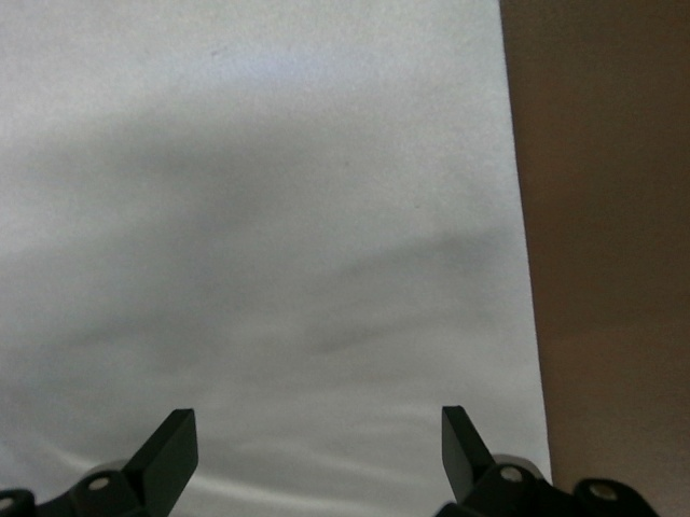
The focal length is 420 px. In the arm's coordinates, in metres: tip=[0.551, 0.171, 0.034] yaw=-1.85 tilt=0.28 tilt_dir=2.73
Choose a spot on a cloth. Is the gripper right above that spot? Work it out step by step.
Cloth: at (262, 232)
Where the gripper would land: (327, 354)
Offset right in the image: about -0.025 m
Offset up in the image: about 0.062 m
Image right, in the arm's axes = (cos(yaw), sin(yaw)) = (cos(-1.85), sin(-1.85)) = (-0.276, -0.961)
Image up, in the arm's axes = (-sin(yaw), cos(yaw)) = (0.961, -0.276)
Move = offset right * image right + offset up * image up = -0.025 * (-0.276, -0.961) + 0.062 * (0.961, -0.276) = (0.066, 0.007) m
New position = tip + move = (0.551, 0.171) + (0.066, 0.007) = (0.617, 0.178) m
Length of the move = sqrt(0.066^2 + 0.007^2) = 0.066 m
Lined up (within 0.02 m)? 0.066 >= 0.02, so no
